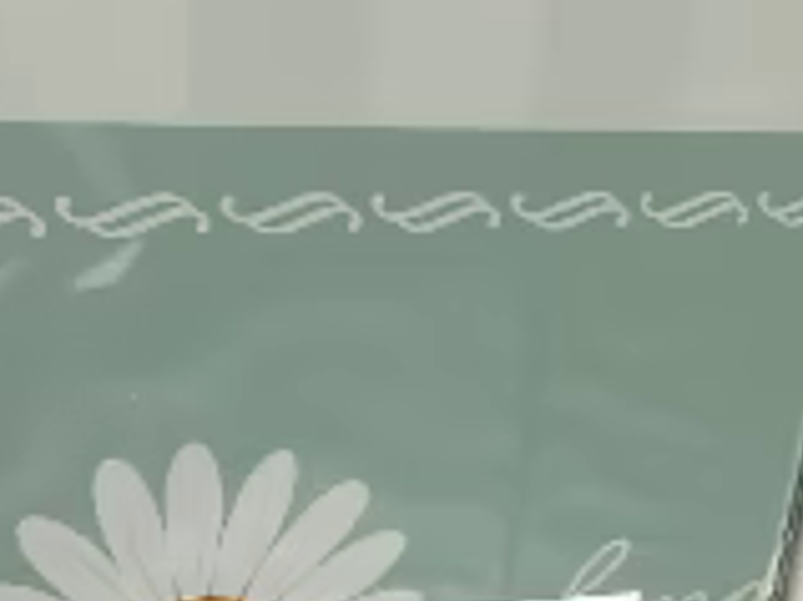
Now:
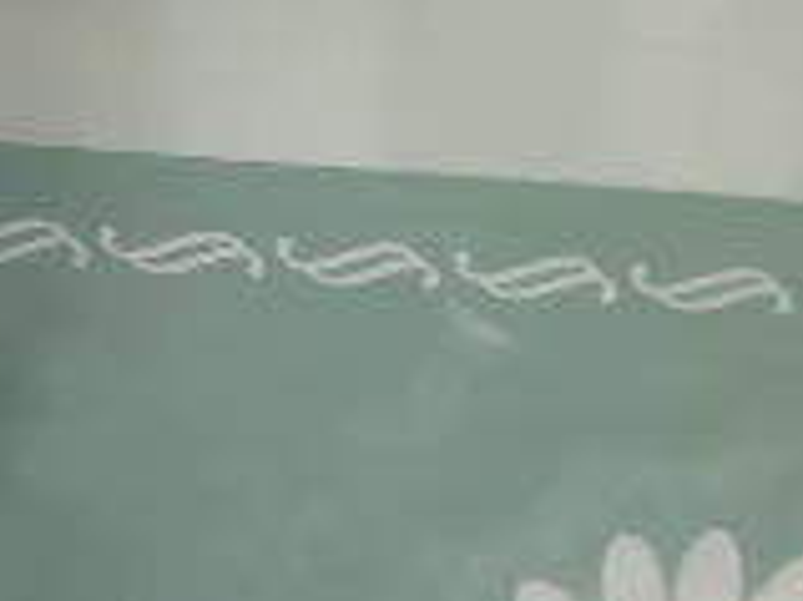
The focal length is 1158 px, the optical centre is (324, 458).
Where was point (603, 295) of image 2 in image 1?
[43, 231]
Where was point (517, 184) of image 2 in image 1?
out of view
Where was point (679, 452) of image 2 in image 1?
[144, 373]
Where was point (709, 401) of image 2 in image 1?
[162, 322]
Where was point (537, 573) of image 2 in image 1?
[35, 508]
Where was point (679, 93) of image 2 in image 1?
[75, 33]
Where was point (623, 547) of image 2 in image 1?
[110, 471]
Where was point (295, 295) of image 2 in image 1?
out of view
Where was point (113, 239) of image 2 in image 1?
out of view
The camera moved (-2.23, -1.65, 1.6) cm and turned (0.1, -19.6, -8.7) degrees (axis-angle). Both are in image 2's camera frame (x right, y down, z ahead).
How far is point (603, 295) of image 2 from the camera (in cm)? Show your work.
Match in image 1: (43, 231)
Lens distortion: small
With the camera's turn undone = (43, 231) rotated by (-0.1, 19.6, 8.7) degrees = (480, 228)
Shift in x = 480 − 603 = -123 px
Pixels from centre = 480 − 324 = 156 px
Depth = (focal length × move right − pixels from centre × move ahead) / shift = (1158 × (-2.23) − 156 × 1.6) / (-123) = (-2582.34 − 249.6) / (-123) = -2831.94 / (-123) = 23.0 cm
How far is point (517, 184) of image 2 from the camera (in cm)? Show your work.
Match in image 1: out of view, so can't triangulate
Depth by eye ≈ 22.3 cm
